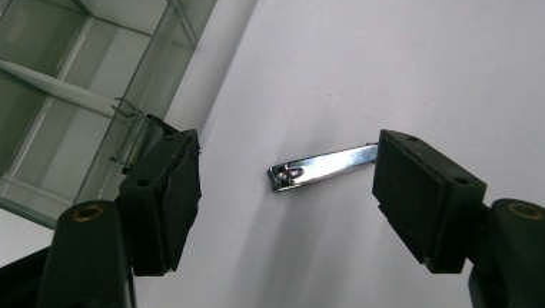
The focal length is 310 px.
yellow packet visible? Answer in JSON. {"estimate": false}
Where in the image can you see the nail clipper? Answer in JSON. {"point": [321, 166]}
